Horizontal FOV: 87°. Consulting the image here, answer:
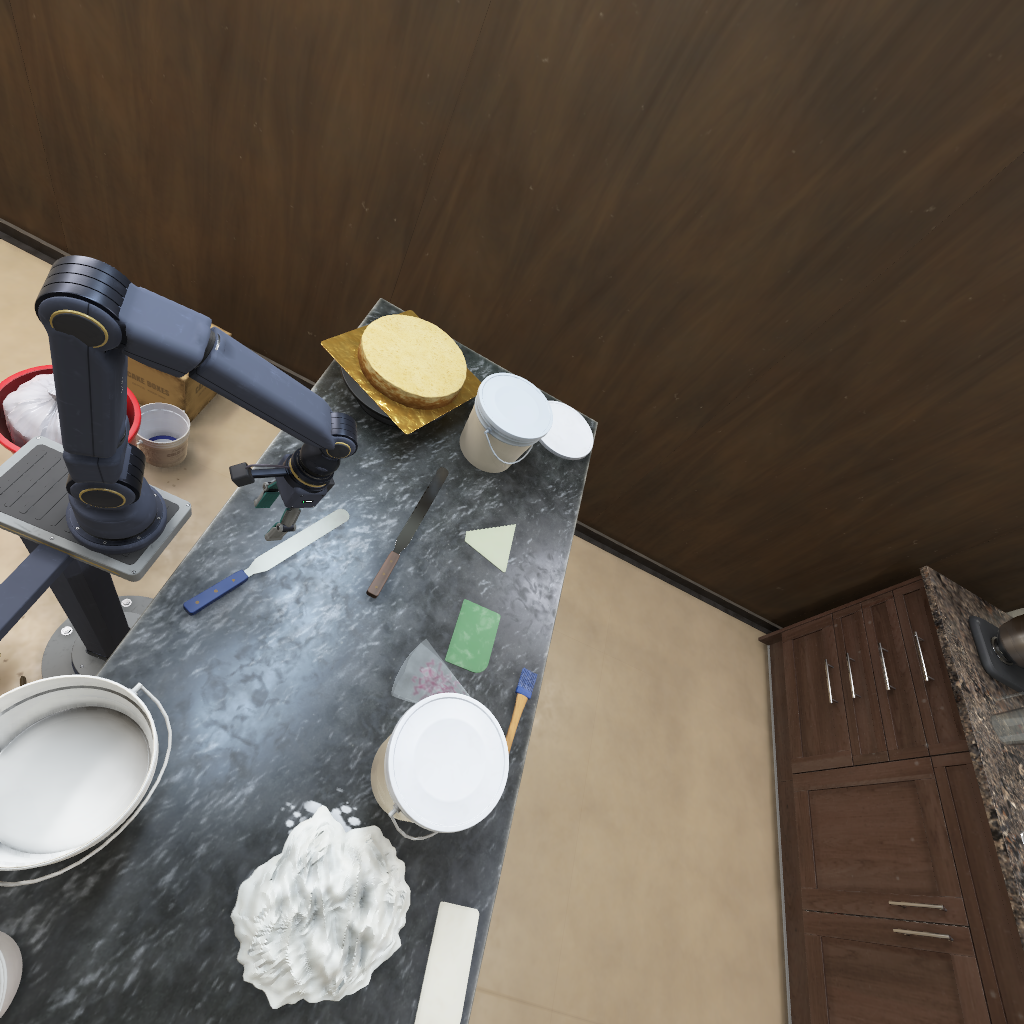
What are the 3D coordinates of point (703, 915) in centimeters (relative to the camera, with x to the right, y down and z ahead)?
(71.5, 150.6, 201.0)

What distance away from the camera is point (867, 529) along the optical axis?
2.23 m

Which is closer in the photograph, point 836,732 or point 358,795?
point 358,795

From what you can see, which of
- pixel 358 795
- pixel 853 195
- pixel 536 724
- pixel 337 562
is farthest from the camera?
pixel 536 724

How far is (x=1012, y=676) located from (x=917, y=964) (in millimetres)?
1031

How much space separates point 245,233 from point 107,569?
1.50 meters

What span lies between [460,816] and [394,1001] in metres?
0.31

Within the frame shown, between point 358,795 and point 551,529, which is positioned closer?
point 358,795

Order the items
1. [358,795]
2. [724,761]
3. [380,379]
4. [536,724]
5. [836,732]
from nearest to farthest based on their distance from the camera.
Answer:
[358,795] → [380,379] → [536,724] → [836,732] → [724,761]

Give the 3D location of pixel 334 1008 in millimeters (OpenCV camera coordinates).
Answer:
(-261, 730, 792)

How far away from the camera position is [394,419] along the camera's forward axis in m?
1.26

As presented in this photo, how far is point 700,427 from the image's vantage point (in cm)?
203.5

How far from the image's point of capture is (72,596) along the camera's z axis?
3.672ft

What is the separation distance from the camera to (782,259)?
1.52 metres

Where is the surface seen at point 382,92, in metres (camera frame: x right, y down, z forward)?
(-0.348, -1.127, 1.447)

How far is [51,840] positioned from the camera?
0.68 meters

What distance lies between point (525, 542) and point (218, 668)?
2.369ft

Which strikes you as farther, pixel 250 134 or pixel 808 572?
pixel 808 572

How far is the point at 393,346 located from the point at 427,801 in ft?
3.24

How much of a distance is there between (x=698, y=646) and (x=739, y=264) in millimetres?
1780

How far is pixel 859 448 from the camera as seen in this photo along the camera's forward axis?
193.8 cm

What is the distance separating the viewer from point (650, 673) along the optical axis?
8.025 ft

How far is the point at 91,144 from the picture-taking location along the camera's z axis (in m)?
1.76
